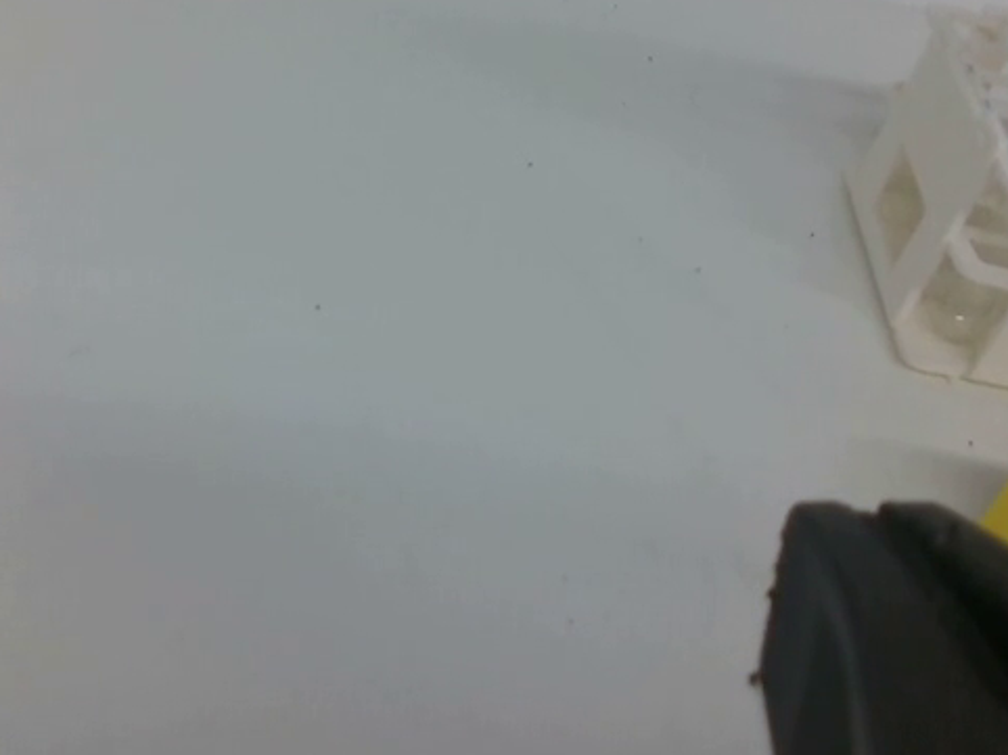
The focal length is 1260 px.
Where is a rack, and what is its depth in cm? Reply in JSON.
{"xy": [973, 247], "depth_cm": 39.7}
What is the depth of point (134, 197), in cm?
41.2
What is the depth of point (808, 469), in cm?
36.0
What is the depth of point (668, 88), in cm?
52.7
